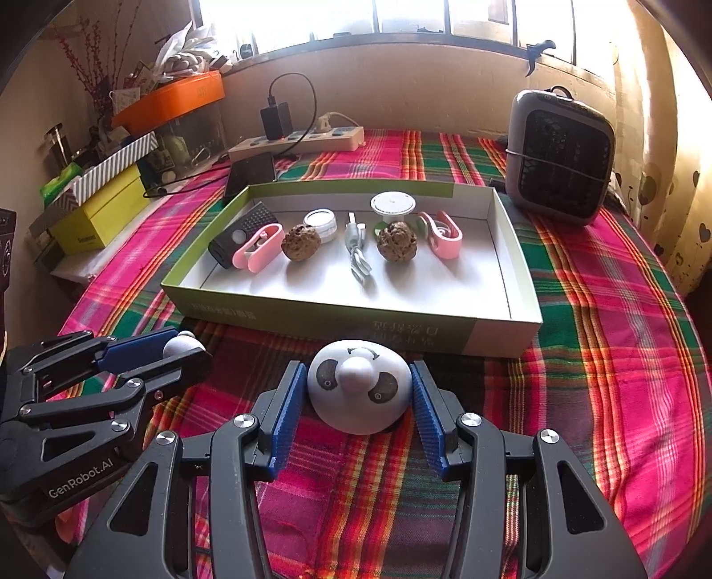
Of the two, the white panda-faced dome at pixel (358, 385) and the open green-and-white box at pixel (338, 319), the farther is the open green-and-white box.
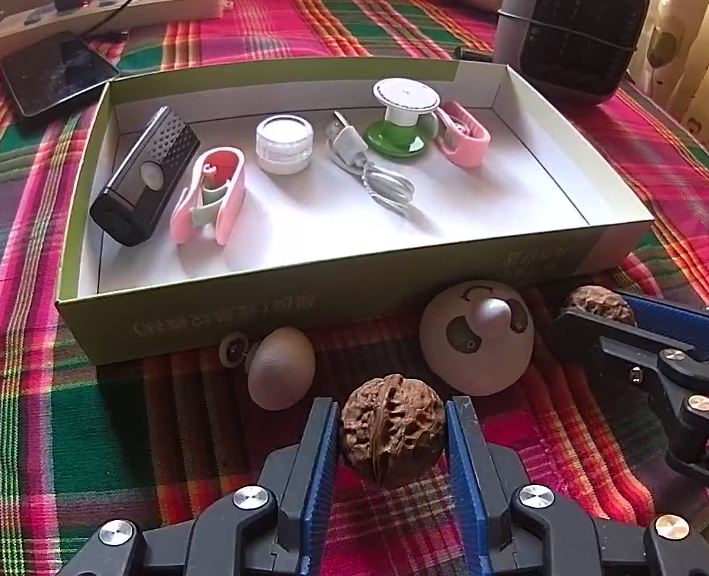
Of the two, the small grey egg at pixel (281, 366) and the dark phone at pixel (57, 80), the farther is the dark phone.
